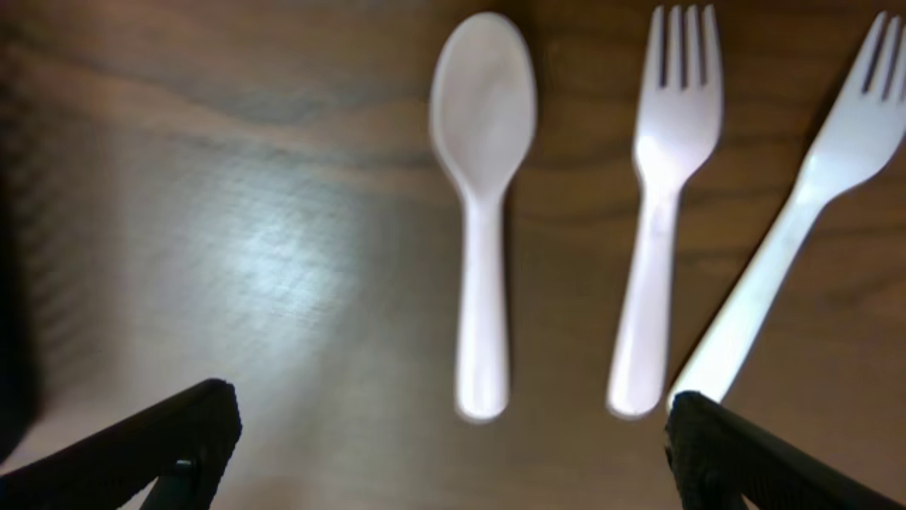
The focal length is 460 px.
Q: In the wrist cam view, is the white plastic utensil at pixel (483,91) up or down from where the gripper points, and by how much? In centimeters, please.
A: Up: 5.7 cm.
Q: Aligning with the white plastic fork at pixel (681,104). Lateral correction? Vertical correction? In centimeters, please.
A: Right: 7.4 cm / up: 5.4 cm.
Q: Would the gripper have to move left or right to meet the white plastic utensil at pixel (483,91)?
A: Right.
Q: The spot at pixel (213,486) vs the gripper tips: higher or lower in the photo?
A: Lower.
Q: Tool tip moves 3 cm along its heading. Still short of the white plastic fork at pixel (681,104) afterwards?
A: Yes.
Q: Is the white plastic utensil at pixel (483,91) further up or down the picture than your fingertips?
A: Up.
